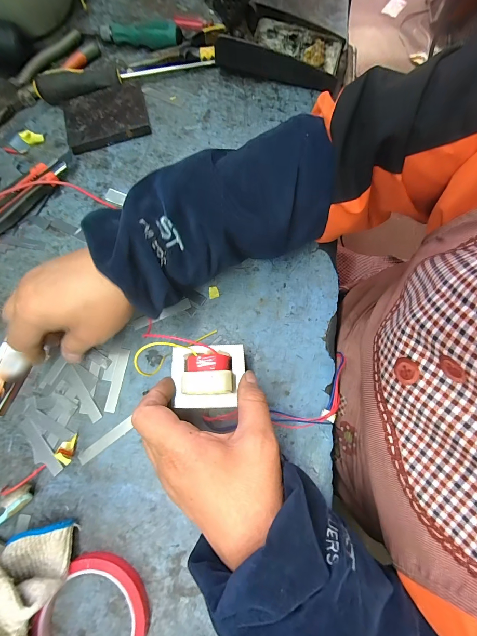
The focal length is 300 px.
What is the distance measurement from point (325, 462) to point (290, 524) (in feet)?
0.363

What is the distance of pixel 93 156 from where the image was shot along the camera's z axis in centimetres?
38.4

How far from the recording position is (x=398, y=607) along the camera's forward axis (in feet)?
0.677

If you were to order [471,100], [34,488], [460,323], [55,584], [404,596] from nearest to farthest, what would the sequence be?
[460,323] < [471,100] < [404,596] < [55,584] < [34,488]

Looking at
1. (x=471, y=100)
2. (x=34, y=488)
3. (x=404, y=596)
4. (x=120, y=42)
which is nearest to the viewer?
(x=471, y=100)

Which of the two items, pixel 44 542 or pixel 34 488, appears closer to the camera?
pixel 44 542

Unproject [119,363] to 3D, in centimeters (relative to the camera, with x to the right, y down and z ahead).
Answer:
(-12.8, 4.9, 31.8)

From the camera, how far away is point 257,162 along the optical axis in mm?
257

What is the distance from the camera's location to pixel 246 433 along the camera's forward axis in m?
0.219

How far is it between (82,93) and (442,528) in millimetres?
576

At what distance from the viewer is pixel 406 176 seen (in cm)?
23.7

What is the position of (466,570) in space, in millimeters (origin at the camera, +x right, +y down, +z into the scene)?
(125, 139, 162)

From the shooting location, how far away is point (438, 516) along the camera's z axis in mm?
175

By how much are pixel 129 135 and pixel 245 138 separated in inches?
5.84

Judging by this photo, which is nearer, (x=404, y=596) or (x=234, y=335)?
(x=404, y=596)

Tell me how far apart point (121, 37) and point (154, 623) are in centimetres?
69.1

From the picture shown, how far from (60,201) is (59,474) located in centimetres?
31.3

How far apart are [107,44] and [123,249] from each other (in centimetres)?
41.6

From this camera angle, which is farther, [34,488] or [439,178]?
[34,488]

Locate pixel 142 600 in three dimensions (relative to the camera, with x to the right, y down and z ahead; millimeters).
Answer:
(-84, 247, 259)

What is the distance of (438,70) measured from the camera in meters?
0.211

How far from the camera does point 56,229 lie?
36.0 cm

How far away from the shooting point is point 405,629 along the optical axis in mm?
198
